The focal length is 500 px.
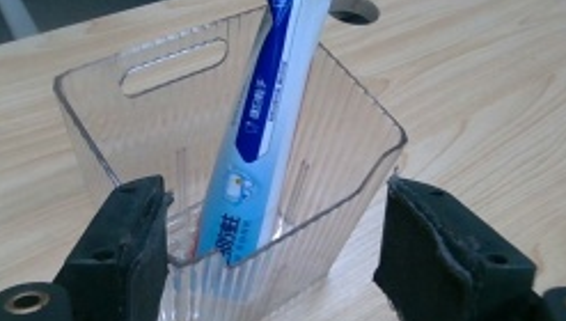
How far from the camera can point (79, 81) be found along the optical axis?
0.184 meters

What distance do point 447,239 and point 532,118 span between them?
35.6cm

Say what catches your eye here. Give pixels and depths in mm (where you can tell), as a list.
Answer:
- clear bin (337,143)
- leaning toothpaste tube (262,108): 194 mm

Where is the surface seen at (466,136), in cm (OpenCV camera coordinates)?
(12.9, -1.6, 37.2)

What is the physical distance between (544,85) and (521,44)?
5.5 cm

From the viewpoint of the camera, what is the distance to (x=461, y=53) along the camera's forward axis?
440mm

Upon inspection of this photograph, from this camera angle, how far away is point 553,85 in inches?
16.92

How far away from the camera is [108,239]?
74 millimetres

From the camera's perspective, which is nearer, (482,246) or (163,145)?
(482,246)

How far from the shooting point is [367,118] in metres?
0.214

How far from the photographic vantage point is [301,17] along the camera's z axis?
0.189 metres

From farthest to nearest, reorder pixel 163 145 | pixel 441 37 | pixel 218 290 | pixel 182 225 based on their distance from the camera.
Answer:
1. pixel 441 37
2. pixel 182 225
3. pixel 163 145
4. pixel 218 290

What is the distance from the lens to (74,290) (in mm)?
68

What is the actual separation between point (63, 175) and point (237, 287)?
157 millimetres

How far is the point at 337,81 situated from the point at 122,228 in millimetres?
156

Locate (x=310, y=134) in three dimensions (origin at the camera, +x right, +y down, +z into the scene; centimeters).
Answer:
(1.3, -1.3, 24.8)

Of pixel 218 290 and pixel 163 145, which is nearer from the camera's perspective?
pixel 218 290

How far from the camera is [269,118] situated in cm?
19.5
